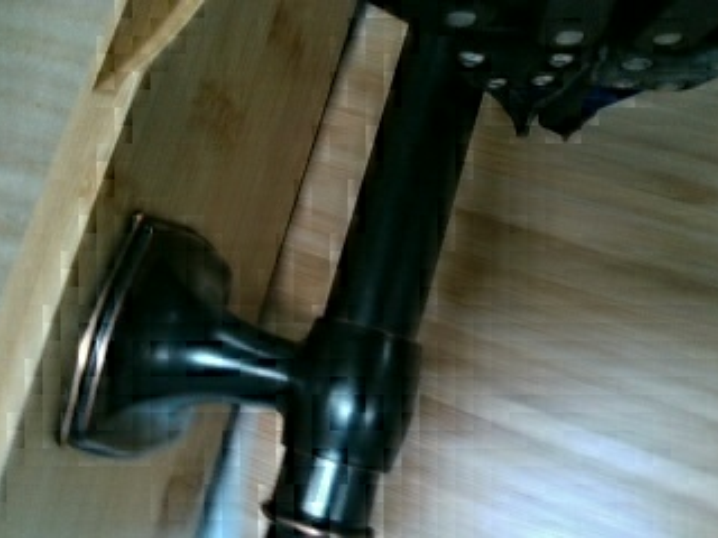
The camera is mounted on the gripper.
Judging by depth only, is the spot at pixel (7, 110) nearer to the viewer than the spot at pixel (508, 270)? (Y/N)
N

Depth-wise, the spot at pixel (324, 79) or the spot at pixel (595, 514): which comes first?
the spot at pixel (595, 514)

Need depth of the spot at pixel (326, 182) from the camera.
22.7 cm

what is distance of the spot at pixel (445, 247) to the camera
21.8 cm

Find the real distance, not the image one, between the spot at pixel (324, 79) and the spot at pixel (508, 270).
8.5 cm

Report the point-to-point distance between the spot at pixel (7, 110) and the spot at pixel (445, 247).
17.1 cm

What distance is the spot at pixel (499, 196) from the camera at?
21.6 cm

